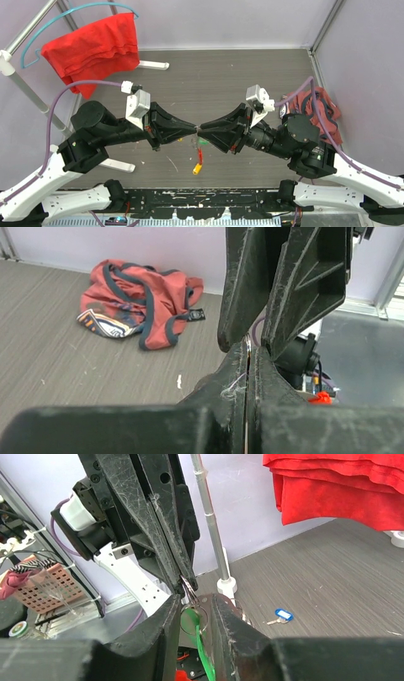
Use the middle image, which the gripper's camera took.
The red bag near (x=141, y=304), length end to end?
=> About 27.0 centimeters.
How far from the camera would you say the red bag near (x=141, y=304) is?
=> About 73.2 centimeters.
